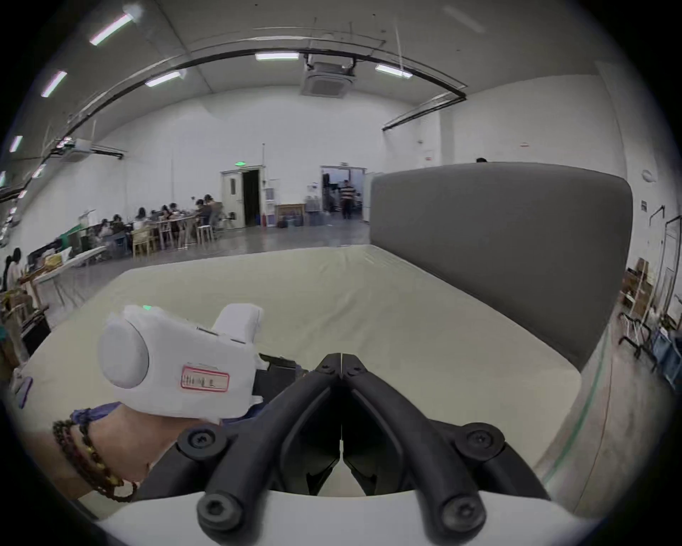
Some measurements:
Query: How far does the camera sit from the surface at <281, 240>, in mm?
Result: 4468 millimetres
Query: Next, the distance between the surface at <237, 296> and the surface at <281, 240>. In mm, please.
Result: 3995 millimetres
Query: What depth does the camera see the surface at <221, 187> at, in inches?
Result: 228.2 inches
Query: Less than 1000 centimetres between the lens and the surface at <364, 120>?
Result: yes
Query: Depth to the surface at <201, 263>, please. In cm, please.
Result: 108.4 centimetres
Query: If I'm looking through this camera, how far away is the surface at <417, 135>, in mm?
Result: 7008 millimetres
